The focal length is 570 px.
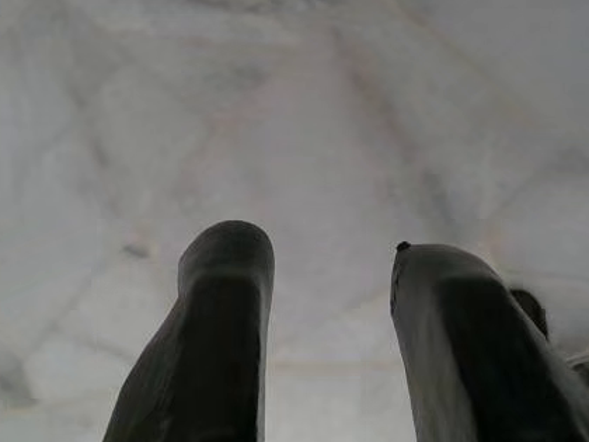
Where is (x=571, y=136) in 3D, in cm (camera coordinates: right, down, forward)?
(30.8, -9.4, 63.5)

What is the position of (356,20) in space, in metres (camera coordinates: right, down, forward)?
(0.074, -0.240, 0.671)

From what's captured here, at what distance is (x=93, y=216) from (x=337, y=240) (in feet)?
0.998

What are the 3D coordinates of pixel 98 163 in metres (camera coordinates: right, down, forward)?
(-0.246, -0.072, 0.707)

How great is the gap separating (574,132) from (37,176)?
648mm

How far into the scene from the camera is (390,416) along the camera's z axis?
25.68 inches

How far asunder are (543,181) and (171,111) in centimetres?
44.2

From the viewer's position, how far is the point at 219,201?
68.5cm

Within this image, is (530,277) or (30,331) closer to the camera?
(530,277)

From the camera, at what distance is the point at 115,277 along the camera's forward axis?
69.8 cm

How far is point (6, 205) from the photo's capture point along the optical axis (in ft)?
2.379

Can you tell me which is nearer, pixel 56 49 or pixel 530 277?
pixel 530 277

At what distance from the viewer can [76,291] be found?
2.309ft

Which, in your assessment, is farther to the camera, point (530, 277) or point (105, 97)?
point (105, 97)

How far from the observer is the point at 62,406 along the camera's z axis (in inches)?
27.58

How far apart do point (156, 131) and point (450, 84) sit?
35.7cm

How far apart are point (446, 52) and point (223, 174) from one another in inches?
11.74

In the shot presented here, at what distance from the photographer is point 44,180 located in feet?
2.355

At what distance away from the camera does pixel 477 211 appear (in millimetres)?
646

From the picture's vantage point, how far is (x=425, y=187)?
0.655 metres

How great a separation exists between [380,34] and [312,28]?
8.2 cm
